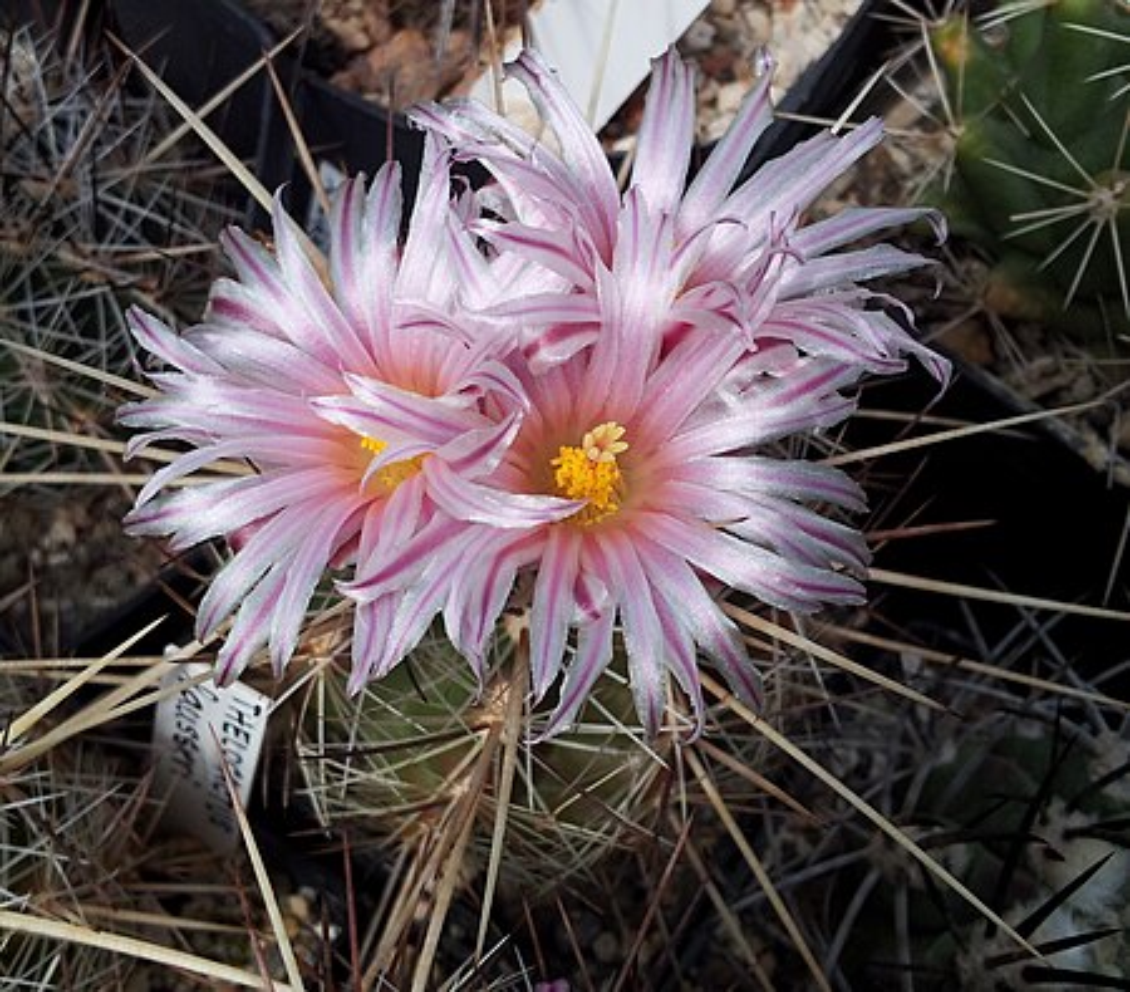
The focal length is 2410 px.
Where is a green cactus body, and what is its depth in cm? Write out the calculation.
Location: (443, 747)
Opposite edges: (305, 729), (659, 804)
Apparent size = √((659 − 305)² + (804 − 729)²) = 362 px
Real size ≈ 4.7 cm
Distance from the camera = focal length × real size ÷ apparent size = 2410 × 4.7 ÷ 362 = 31.3 cm
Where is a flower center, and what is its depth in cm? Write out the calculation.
Location: (591, 473)
Opposite edges: (583, 523), (601, 425)
Apparent size = √((601 − 583)² + (523 − 425)²) = 100 px
Real size ≈ 1.1 cm
Distance from the camera = focal length × real size ÷ apparent size = 2410 × 1.1 ÷ 100 = 26.5 cm
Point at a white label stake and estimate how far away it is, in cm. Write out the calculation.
Location: (202, 754)
Opposite edges: (204, 842), (207, 666)
Apparent size = √((207 − 204)² + (842 − 666)²) = 176 px
Real size ≈ 2.6 cm
Distance from the camera = focal length × real size ÷ apparent size = 2410 × 2.6 ÷ 176 = 35.6 cm
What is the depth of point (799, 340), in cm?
25.9
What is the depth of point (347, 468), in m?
0.270
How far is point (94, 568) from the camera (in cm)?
41.1
